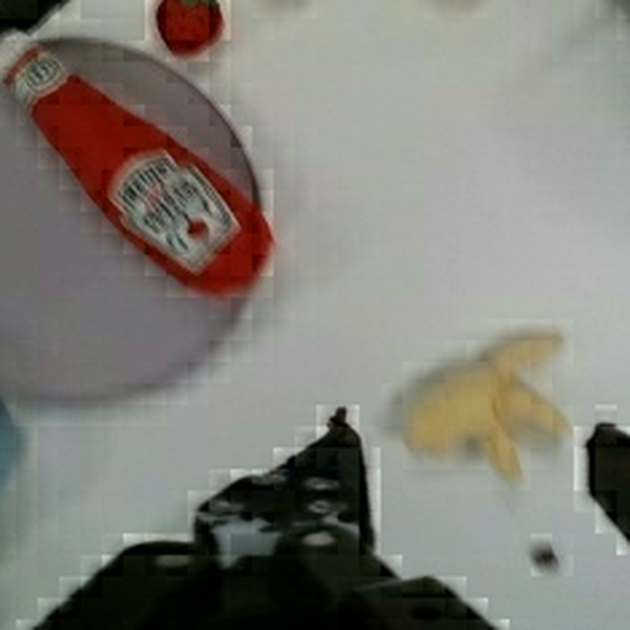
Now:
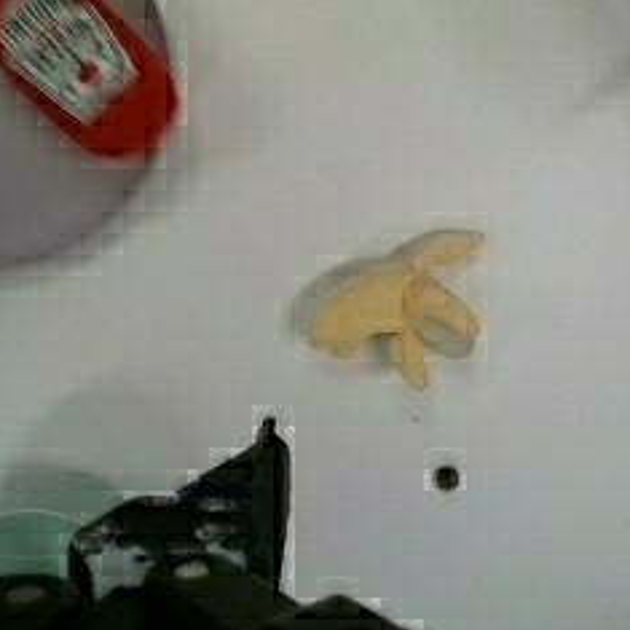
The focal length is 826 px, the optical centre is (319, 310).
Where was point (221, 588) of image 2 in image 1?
on the gripper
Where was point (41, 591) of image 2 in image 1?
on the gripper
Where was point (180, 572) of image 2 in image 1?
on the gripper
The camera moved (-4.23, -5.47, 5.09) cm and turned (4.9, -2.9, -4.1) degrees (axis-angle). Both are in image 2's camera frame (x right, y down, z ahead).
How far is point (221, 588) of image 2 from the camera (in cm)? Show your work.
Match in image 1: it moves with the camera, so can't triangulate
Depth by eye ≈ 9.7 cm
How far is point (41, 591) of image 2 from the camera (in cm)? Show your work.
Match in image 1: it moves with the camera, so can't triangulate
Depth by eye ≈ 9.4 cm
